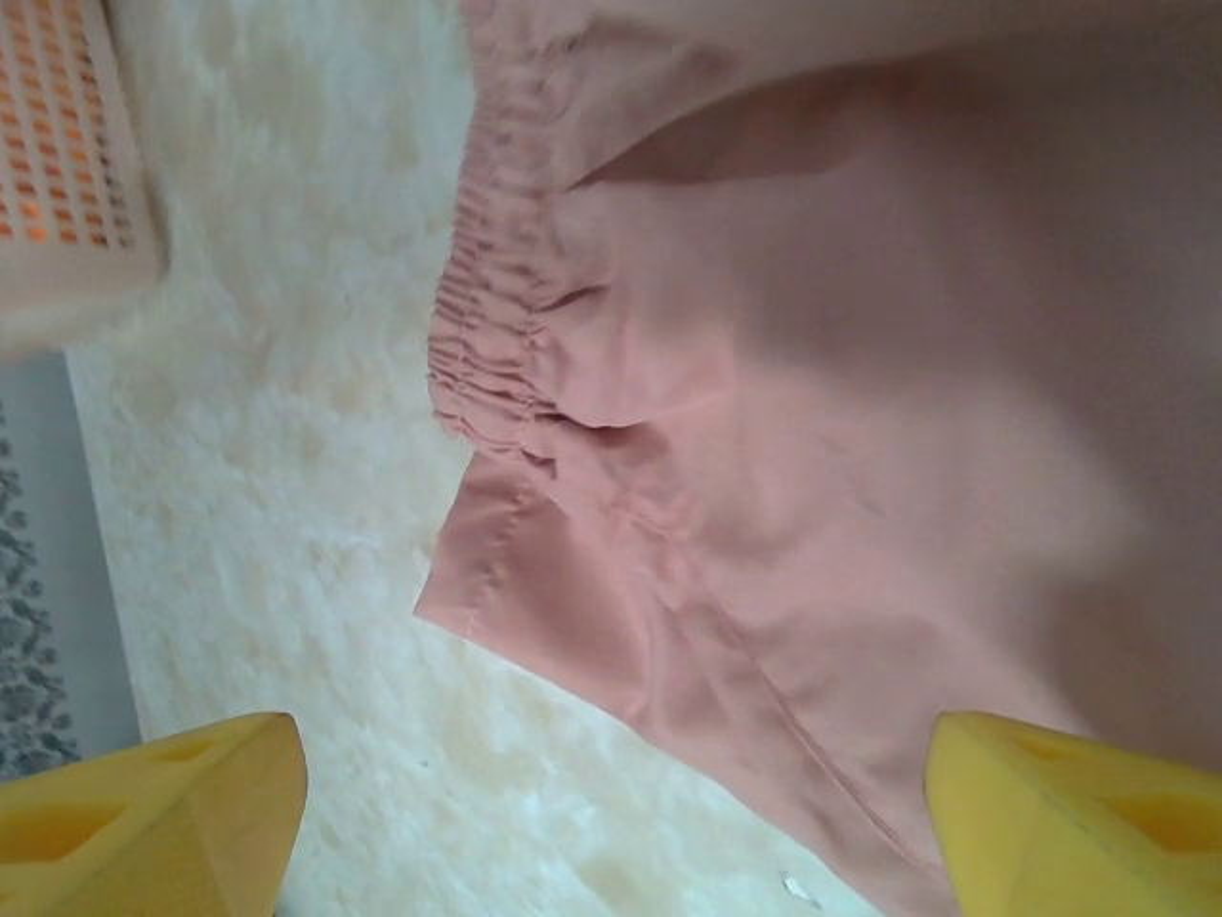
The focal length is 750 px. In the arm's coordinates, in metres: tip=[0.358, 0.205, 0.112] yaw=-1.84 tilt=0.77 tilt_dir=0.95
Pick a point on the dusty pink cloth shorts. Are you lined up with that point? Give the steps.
Dusty pink cloth shorts: pixel (829, 325)
Spot straight below the gripper: (820, 620)
Gap right in the picture ≈ 0.000 m
Gap up in the picture ≈ 0.051 m
Picture right, in the arm's axes = (cos(yaw), sin(yaw)) = (cos(-1.84), sin(-1.84)) = (-0.266, -0.964)
Picture up, in the arm's axes = (-sin(yaw), cos(yaw)) = (0.964, -0.266)
Move = gap right × picture right + gap up × picture up = 0.000 × (-0.266, -0.964) + 0.051 × (0.964, -0.266) = (0.049, -0.014) m
Target = tip + move = (0.358, 0.205) + (0.049, -0.014) = (0.407, 0.191) m
Length of the move = √(0.049² + (-0.014)²) = 0.051 m
Lined up (within 0.02 m)? 0.051 ≥ 0.02, so no
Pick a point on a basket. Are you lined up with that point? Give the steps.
Basket: pixel (79, 239)
Spot straight below the gripper: (820, 620)
Gap right in the picture ≈ -0.398 m
Gap up in the picture ≈ 0.088 m
Picture right, in the arm's axes = (cos(yaw), sin(yaw)) = (cos(-1.84), sin(-1.84)) = (-0.266, -0.964)
Picture up, in the arm's axes = (-sin(yaw), cos(yaw)) = (0.964, -0.266)
Move = gap right × picture right + gap up × picture up = -0.398 × (-0.266, -0.964) + 0.088 × (0.964, -0.266) = (0.191, 0.360) m
Target = tip + move = (0.358, 0.205) + (0.191, 0.360) = (0.549, 0.565) m
Length of the move = √(0.191² + 0.360²) = 0.408 m
Lined up (within 0.02 m)? 0.408 ≥ 0.02, so no
